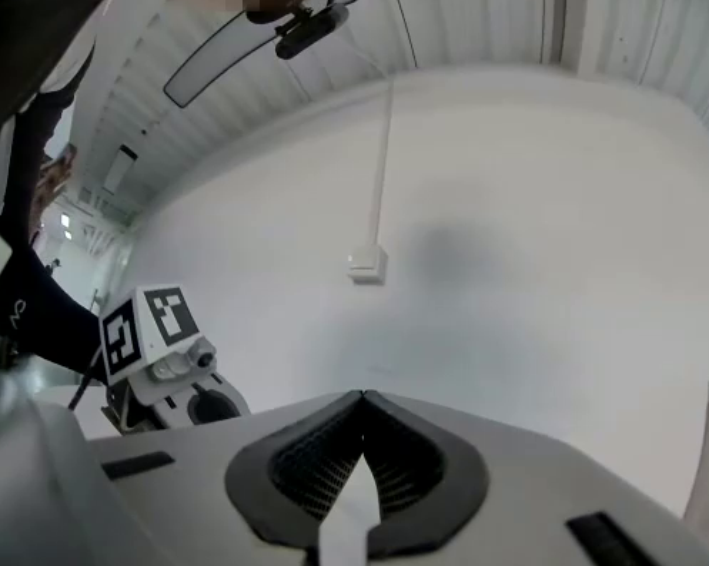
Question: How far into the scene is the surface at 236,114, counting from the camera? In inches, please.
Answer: 51.3 in

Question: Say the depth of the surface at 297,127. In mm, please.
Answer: 1080 mm

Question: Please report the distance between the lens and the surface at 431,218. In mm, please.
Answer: 569 mm

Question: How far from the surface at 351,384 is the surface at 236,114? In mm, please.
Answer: 1945 mm

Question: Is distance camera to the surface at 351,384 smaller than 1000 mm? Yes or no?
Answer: yes

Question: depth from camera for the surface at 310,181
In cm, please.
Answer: 83.0 cm

